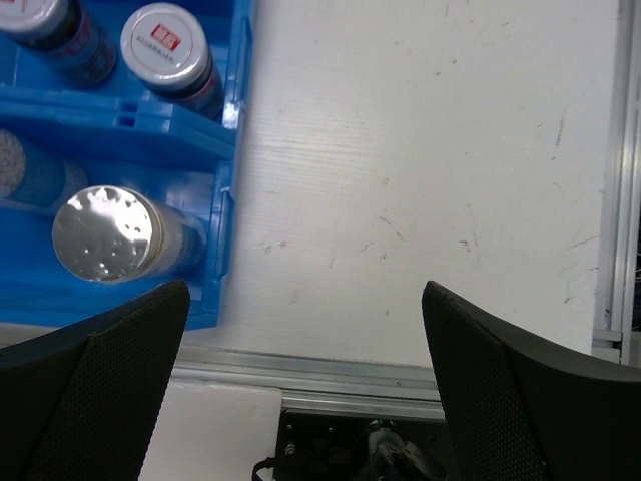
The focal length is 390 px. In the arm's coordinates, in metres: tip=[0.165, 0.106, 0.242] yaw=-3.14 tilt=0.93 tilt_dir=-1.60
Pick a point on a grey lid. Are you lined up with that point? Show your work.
Grey lid: pixel (163, 43)
Spot straight below the gripper: (302, 273)
Error right in the image ≈ -0.104 m
Error up in the image ≈ 0.168 m
Image right, in the arm's axes = (cos(yaw), sin(yaw)) = (cos(-3.14), sin(-3.14)) = (-1.000, -0.002)
Image up, in the arm's axes = (-sin(yaw), cos(yaw)) = (0.002, -1.000)
Move = error right × image right + error up × image up = -0.104 × (-1.000, -0.002) + 0.168 × (0.002, -1.000) = (0.104, -0.168) m
Target = tip + move = (0.165, 0.106) + (0.104, -0.168) = (0.269, -0.062) m
Length of the move = √(0.104² + (-0.168)²) = 0.198 m
Lined up (within 0.02 m)? 0.198 ≥ 0.02, so no
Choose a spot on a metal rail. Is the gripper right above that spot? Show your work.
Metal rail: pixel (331, 368)
Spot straight below the gripper: (302, 273)
Error right in the image ≈ 0.029 m
Error up in the image ≈ -0.093 m
Image right, in the arm's axes = (cos(yaw), sin(yaw)) = (cos(-3.14), sin(-3.14)) = (-1.000, -0.002)
Image up, in the arm's axes = (-sin(yaw), cos(yaw)) = (0.002, -1.000)
Move = error right × image right + error up × image up = 0.029 × (-1.000, -0.002) + (-0.093) × (0.002, -1.000) = (-0.029, 0.093) m
Target = tip + move = (0.165, 0.106) + (-0.029, 0.093) = (0.136, 0.199) m
Length of the move = √((-0.029)² + 0.093²) = 0.097 m
Lined up (within 0.02 m)? 0.097 ≥ 0.02, so no
